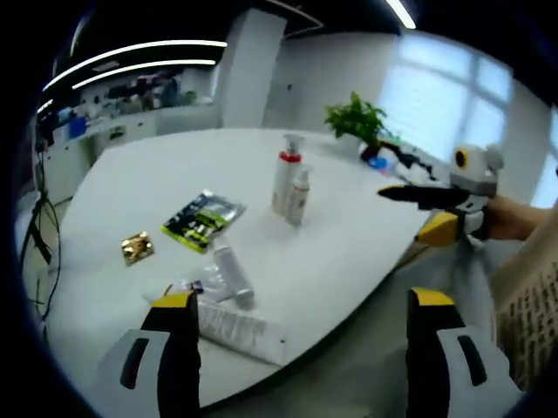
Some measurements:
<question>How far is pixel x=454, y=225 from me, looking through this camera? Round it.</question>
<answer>0.14 meters.</answer>
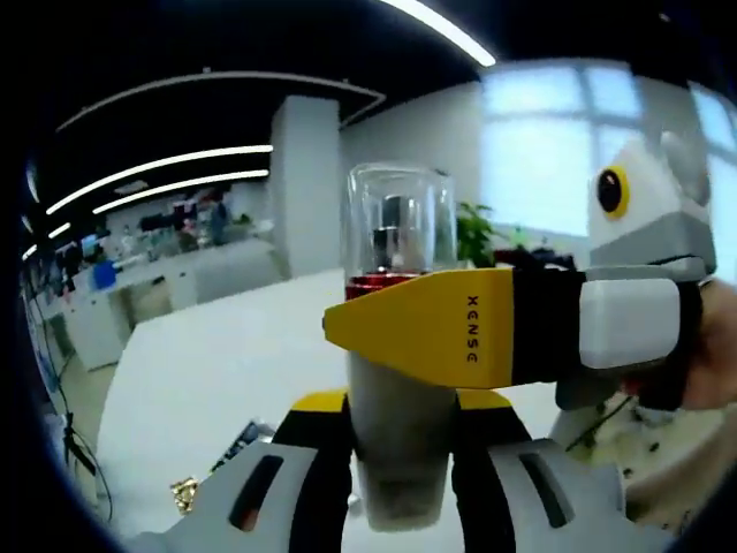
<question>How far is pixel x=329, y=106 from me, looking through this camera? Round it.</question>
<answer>2.34 meters.</answer>
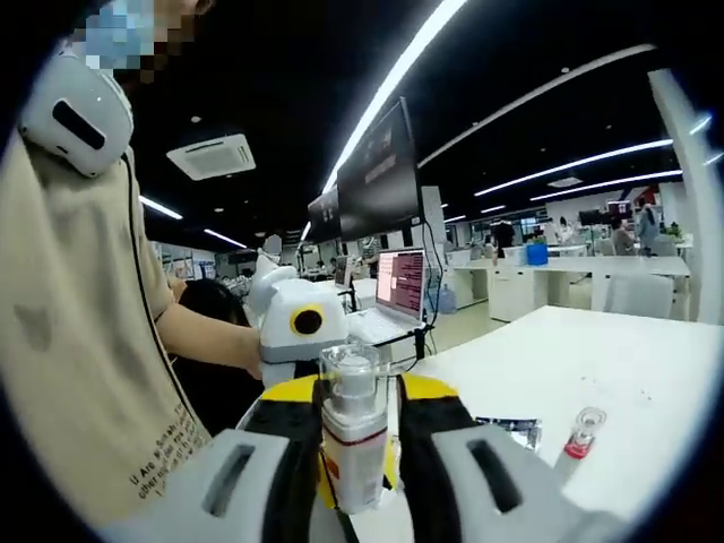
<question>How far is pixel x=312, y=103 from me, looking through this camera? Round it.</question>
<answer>1.93 meters.</answer>
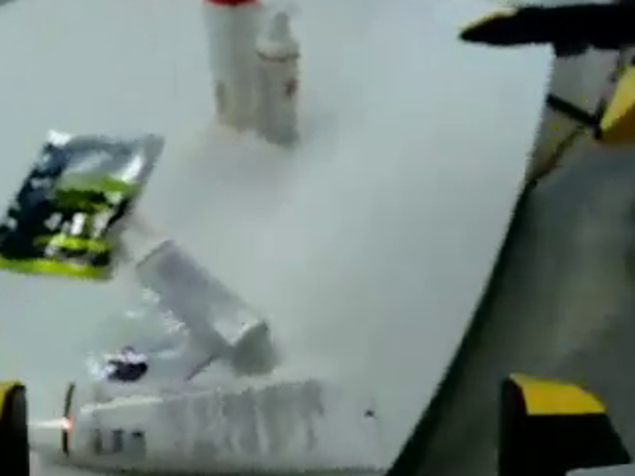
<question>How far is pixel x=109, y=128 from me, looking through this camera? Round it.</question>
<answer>0.36 meters.</answer>
